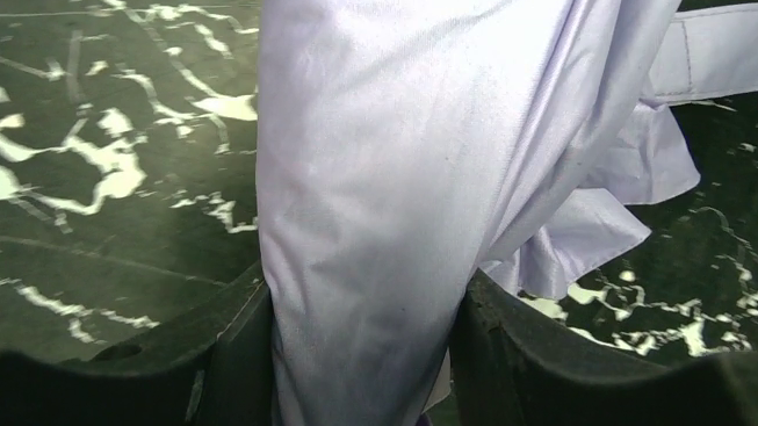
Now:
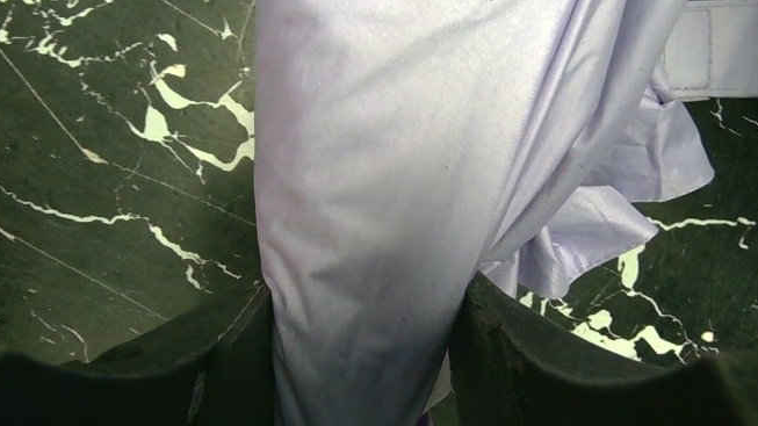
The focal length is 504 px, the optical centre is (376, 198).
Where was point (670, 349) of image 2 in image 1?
[595, 296]
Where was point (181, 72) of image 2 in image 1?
[18, 122]
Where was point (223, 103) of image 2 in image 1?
[71, 145]
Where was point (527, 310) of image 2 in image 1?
on the gripper
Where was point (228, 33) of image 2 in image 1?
[59, 72]
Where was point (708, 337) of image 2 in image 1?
[630, 274]
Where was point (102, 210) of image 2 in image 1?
out of view
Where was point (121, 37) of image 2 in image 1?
out of view
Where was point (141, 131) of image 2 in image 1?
out of view
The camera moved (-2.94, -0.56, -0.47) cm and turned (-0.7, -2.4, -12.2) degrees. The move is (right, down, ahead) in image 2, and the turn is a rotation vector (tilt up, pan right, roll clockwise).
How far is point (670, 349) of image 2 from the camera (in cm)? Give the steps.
In image 1: (595, 296)
Lens distortion: small
Without the rotation = (595, 296) rotated by (0.7, 2.4, 12.2) degrees = (594, 338)
Shift in x = 594 - 670 = -76 px
Pixels from centre = 594 - 376 = 218 px
Depth = (focal length × move right - pixels from centre × move ahead) / shift = (504 × (-2.94) - 218 × (-0.47)) / (-76) = (-1481.76 - (-102.46)) / (-76) = -1379.3 / (-76) = 18.1 cm
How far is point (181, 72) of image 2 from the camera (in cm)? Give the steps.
In image 1: (18, 122)
Lens distortion: small
Without the rotation = (18, 122) rotated by (0.7, 2.4, 12.2) degrees = (72, 48)
Shift in x = 72 - 181 = -109 px
Pixels from centre = 72 - 376 = -304 px
Depth = (focal length × move right - pixels from centre × move ahead) / shift = (504 × (-2.94) - (-304) × (-0.47)) / (-109) = (-1481.76 - 142.88) / (-109) = -1624.64 / (-109) = 14.9 cm
